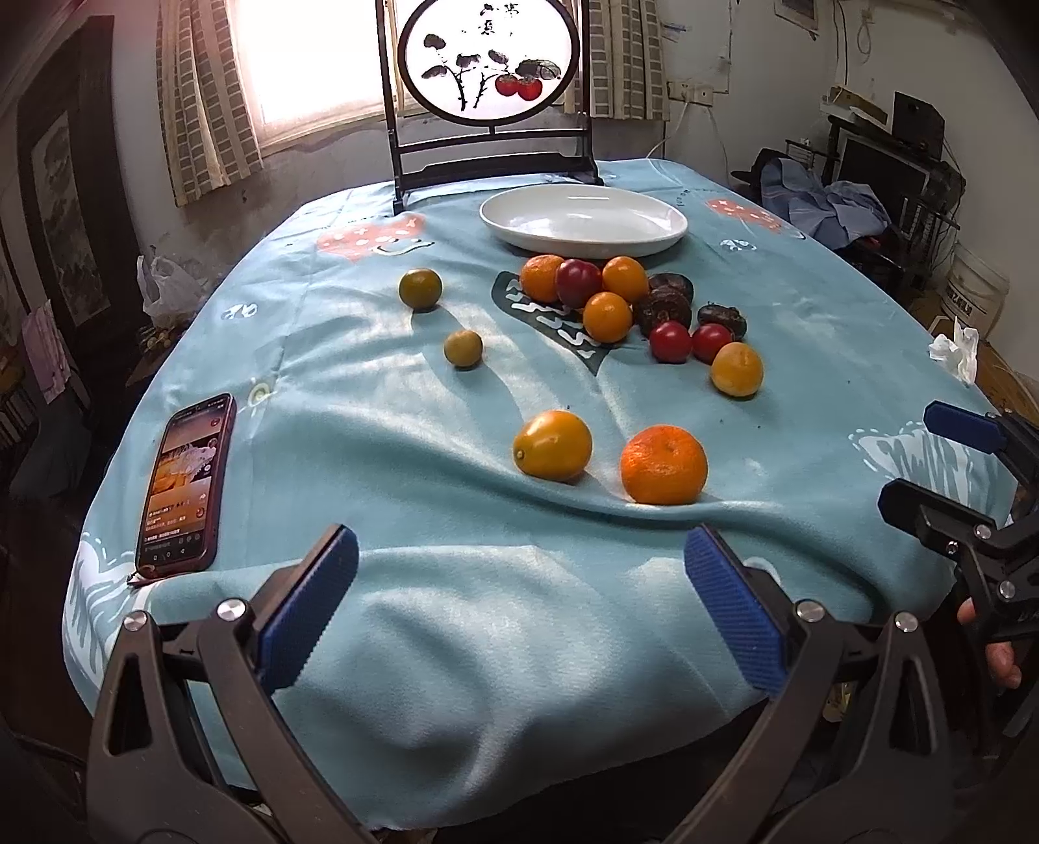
Prompt: With view-space z negative in front of the camera, would the yellow-orange fruit at [552, 445] or the dark framed round screen have a z of smaller magnitude? Answer the dark framed round screen or the yellow-orange fruit at [552, 445].
Response: the yellow-orange fruit

Prompt: Where should a robot be, left or right of the phone, to pull it away from the side edge of the picture it's nearest?
Response: right

Prompt: Suppose a tracker confused the two and placed the orange tangerine at [663, 463] at the phone's location. In the image, is its error toward the left or right?
Response: left

Prompt: Which side of the dark framed round screen, left or right in the camera view, faces away from the orange tangerine at [663, 463]?
Response: left

Prompt: If a gradient fades the image to black at its bottom edge, which of the phone or the dark framed round screen would be dimmed more?
Response: the phone

Prompt: If the camera's near clipping plane were pushed steadily outward, which of the dark framed round screen or the yellow-orange fruit at [552, 445] would get clipped first?
Response: the yellow-orange fruit

